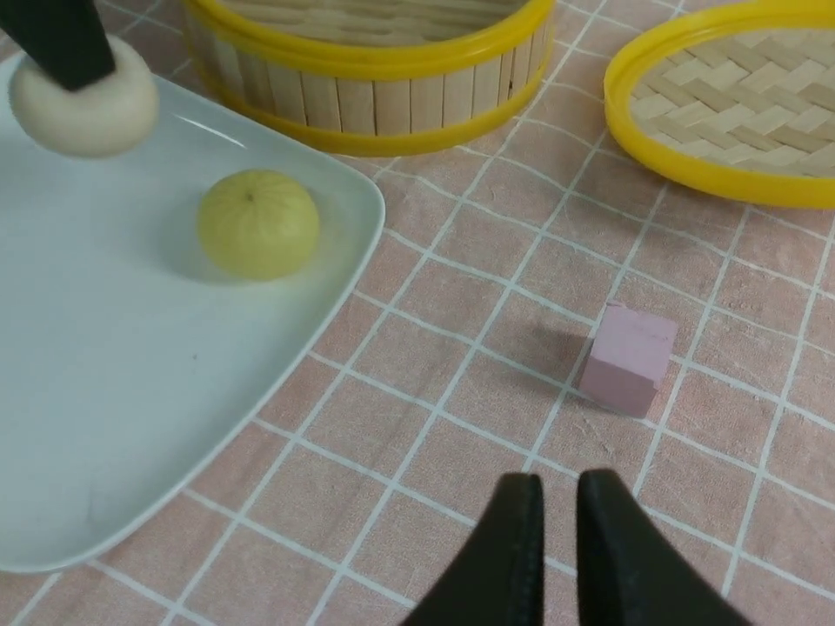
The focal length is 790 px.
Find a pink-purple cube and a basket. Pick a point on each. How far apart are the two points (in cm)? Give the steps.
Pink-purple cube: at (633, 344), depth ≈ 35.7 cm
Basket: at (378, 76), depth ≈ 41.1 cm
Gap in the image plane ≈ 18.7 cm
Depth gap = 41.1 - 35.7 = 5.4 cm
Distance = √(gap in the image plane² + depth gap²) = √(18.7² + 5.4²) = 19.5 cm
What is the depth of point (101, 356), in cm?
35.3
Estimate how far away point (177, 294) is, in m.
0.375
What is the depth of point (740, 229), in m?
0.451
